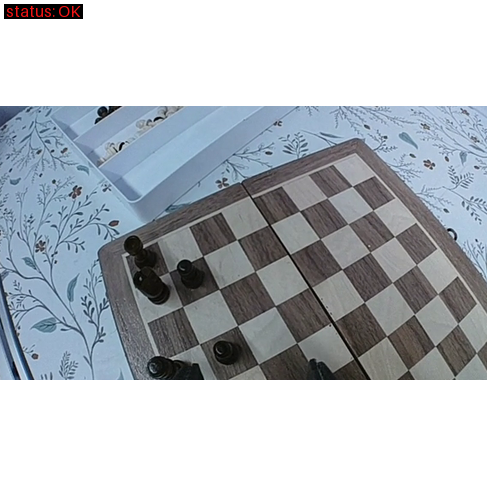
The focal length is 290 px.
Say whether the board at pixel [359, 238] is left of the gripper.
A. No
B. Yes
A
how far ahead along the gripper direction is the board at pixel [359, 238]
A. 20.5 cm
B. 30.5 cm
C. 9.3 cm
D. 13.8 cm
D
